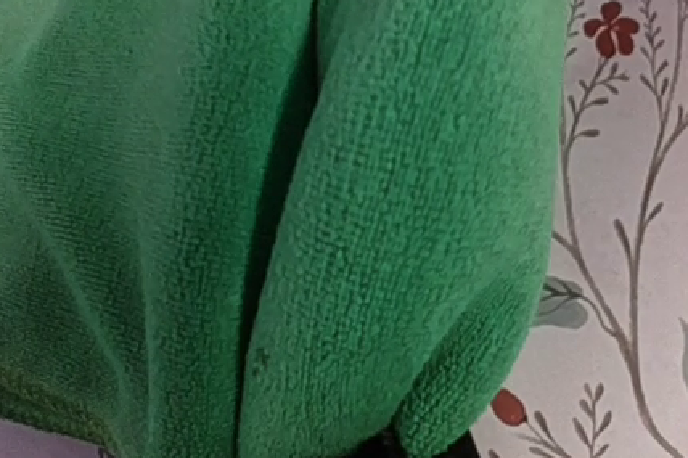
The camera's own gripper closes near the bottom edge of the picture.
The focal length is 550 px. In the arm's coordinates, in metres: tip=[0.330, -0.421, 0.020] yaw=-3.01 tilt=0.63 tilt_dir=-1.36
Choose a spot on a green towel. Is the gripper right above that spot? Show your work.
Green towel: pixel (118, 147)
Where the gripper would land: (420, 439)
Offset right in the picture ≈ -0.064 m
Offset up in the picture ≈ 0.057 m
Picture right, in the arm's axes = (cos(yaw), sin(yaw)) = (cos(-3.01), sin(-3.01)) = (-0.991, -0.131)
Picture up, in the arm's axes = (-sin(yaw), cos(yaw)) = (0.131, -0.991)
Move = offset right × picture right + offset up × picture up = -0.064 × (-0.991, -0.131) + 0.057 × (0.131, -0.991) = (0.071, -0.048) m
Target = tip + move = (0.330, -0.421) + (0.071, -0.048) = (0.401, -0.469) m
Distance to move = √(0.071² + (-0.048)²) = 0.086 m
Lined up (within 0.02 m)? 0.086 ≥ 0.02, so no
